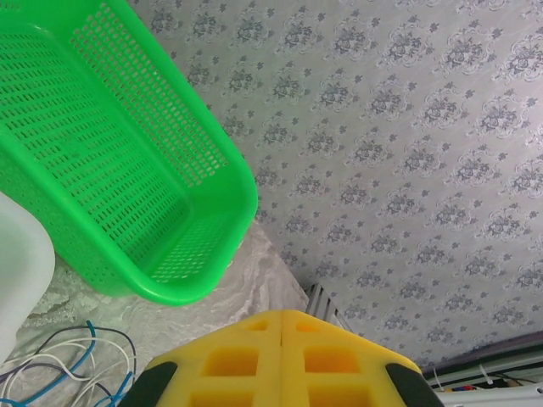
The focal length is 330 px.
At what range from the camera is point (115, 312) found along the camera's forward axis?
1.055ft

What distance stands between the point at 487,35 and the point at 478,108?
105 millimetres

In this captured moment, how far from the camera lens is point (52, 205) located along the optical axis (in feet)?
0.740

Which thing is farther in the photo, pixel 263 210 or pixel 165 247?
pixel 263 210

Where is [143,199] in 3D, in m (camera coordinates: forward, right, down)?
(0.411, -0.163, -0.005)

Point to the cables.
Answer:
(69, 365)

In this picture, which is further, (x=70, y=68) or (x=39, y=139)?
(x=70, y=68)

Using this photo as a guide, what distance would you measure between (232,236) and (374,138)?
13.54 inches

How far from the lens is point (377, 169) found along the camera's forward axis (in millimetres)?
597

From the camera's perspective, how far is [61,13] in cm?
39.2

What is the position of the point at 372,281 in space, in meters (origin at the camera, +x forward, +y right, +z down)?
(0.680, 0.197, 0.159)

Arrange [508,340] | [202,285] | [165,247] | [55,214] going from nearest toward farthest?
[55,214] < [202,285] < [165,247] < [508,340]

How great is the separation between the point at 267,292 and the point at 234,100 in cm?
35.4

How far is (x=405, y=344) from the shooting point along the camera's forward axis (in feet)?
2.333

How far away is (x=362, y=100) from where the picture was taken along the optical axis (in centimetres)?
56.4

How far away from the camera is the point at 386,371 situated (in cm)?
6.0

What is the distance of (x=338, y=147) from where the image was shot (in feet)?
1.976

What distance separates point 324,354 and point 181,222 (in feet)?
1.310
